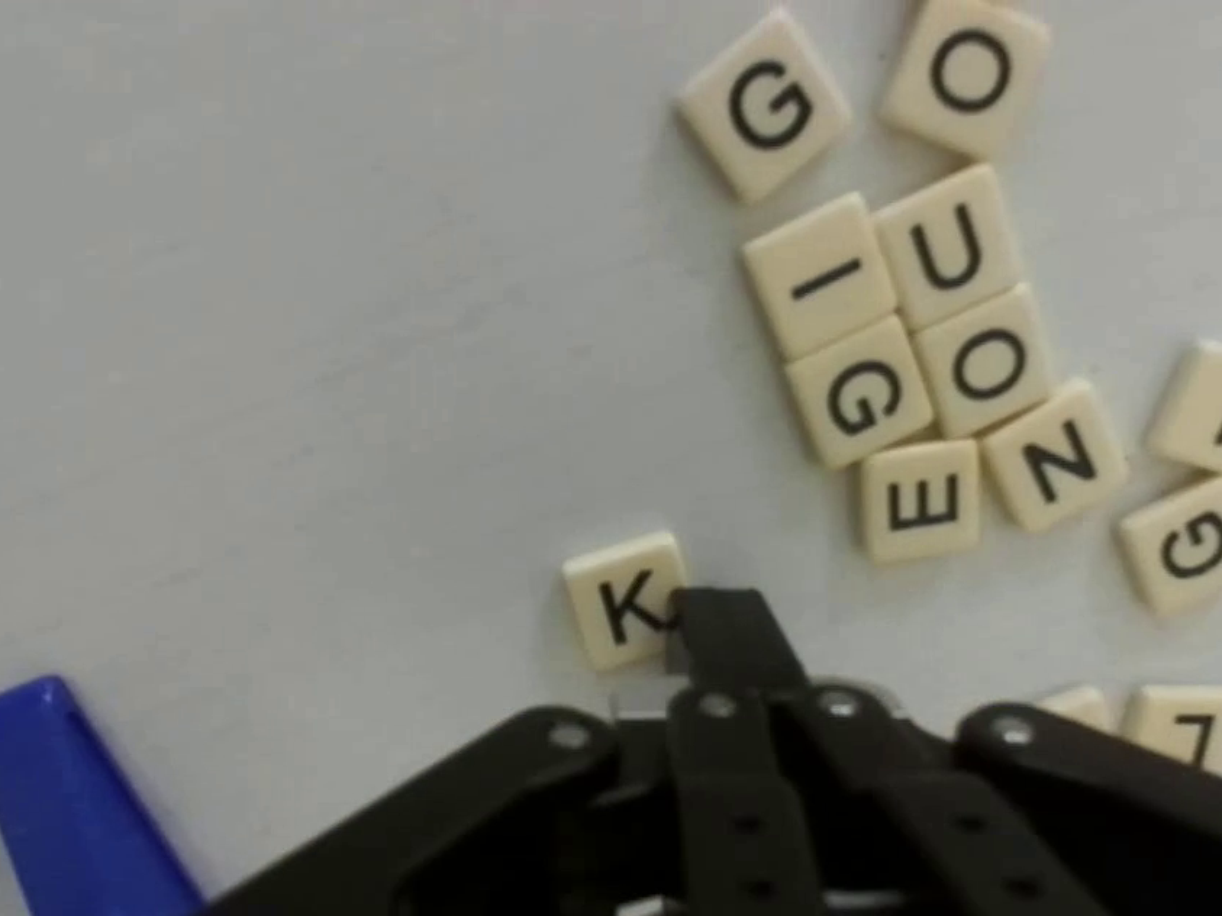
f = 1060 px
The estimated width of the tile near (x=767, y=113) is 20 mm.
